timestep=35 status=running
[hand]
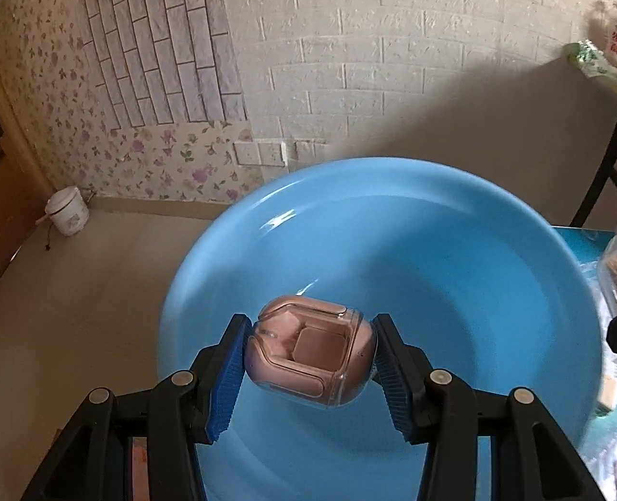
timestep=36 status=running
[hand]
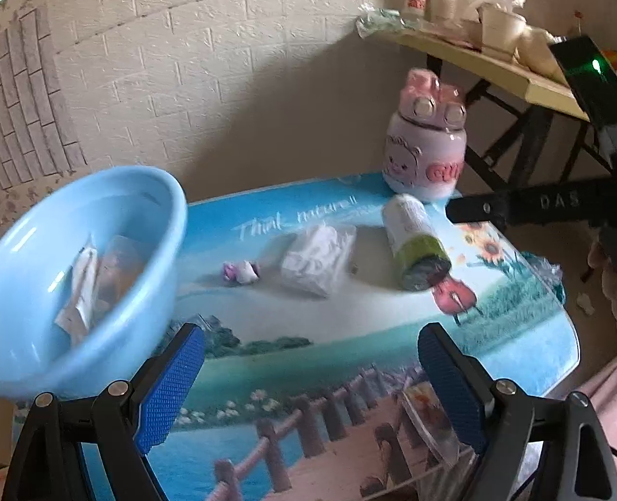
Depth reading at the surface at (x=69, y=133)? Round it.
The image puts the surface at (x=69, y=133) at a depth of 0.64 metres.
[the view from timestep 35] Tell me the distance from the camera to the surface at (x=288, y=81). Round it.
In camera coordinates, the surface at (x=288, y=81) has a depth of 0.69 metres.
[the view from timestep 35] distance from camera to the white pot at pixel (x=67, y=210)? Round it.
Seen from the camera, the white pot at pixel (x=67, y=210) lies at a depth of 1.16 metres.
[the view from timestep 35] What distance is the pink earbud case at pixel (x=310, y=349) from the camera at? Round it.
By my estimate, the pink earbud case at pixel (x=310, y=349) is 0.10 metres from the camera.
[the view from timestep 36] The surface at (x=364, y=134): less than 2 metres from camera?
yes
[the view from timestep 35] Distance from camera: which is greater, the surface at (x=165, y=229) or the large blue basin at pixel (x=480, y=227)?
Of the surface at (x=165, y=229) and the large blue basin at pixel (x=480, y=227), the one with the larger depth is the surface at (x=165, y=229).
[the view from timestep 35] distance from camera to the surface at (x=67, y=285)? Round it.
The camera sees the surface at (x=67, y=285) at a depth of 1.05 metres.
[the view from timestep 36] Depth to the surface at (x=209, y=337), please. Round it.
The range from the camera to the surface at (x=209, y=337) is 0.23 metres.
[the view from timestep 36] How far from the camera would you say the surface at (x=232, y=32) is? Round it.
Along the camera's viewing axis, the surface at (x=232, y=32) is 0.57 metres out.
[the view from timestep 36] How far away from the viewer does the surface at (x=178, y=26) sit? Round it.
Seen from the camera, the surface at (x=178, y=26) lies at a depth of 0.52 metres.
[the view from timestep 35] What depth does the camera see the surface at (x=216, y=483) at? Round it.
The range from the camera to the surface at (x=216, y=483) is 0.08 metres.
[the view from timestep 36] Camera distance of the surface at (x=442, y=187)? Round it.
By my estimate, the surface at (x=442, y=187) is 0.33 metres from the camera.
